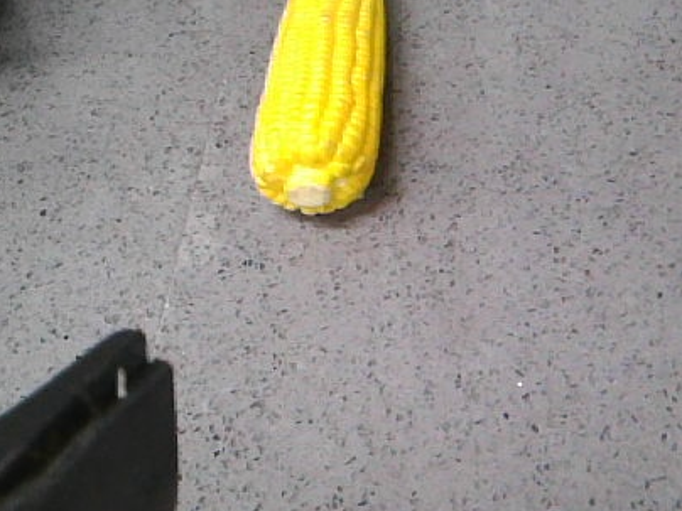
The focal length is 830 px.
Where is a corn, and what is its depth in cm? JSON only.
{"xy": [318, 112], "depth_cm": 31.8}
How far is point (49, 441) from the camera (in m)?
0.085
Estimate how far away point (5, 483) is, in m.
0.077
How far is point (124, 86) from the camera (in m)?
0.400
